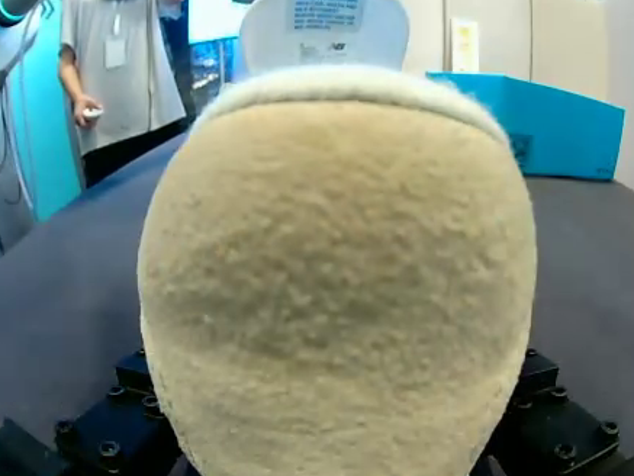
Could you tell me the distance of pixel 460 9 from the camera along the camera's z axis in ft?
5.217

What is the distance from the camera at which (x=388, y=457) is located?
0.045m

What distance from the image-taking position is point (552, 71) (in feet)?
5.212

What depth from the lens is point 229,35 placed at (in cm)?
149.5

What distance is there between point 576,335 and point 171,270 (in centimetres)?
19.9

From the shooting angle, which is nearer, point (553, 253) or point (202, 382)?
point (202, 382)

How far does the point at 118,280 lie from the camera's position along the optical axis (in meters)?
0.198

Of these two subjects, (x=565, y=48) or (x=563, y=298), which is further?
(x=565, y=48)

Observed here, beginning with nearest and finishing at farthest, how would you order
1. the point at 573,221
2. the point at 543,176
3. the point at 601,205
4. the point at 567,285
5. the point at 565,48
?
the point at 567,285 → the point at 573,221 → the point at 601,205 → the point at 543,176 → the point at 565,48

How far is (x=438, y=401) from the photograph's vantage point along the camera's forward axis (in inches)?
1.83

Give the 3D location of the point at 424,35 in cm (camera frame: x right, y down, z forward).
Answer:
(72.6, -140.5, 168.7)

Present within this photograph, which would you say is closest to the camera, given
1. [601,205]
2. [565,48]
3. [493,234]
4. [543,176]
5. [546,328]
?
[493,234]

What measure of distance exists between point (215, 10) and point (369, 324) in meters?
2.034

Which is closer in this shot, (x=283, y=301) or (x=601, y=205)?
(x=283, y=301)

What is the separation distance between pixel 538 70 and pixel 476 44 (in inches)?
23.98

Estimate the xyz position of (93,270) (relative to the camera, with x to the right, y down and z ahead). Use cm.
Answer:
(-19.1, 3.0, 20.8)

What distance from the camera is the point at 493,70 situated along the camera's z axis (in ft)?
5.927

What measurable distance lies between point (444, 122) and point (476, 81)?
1.518ft

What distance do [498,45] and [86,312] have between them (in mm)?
2664

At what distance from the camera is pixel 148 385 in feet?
0.231

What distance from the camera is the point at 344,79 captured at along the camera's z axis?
45 mm

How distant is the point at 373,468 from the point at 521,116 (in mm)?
444

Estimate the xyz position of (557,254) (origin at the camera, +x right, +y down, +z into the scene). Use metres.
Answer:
(0.198, 0.016, 0.195)
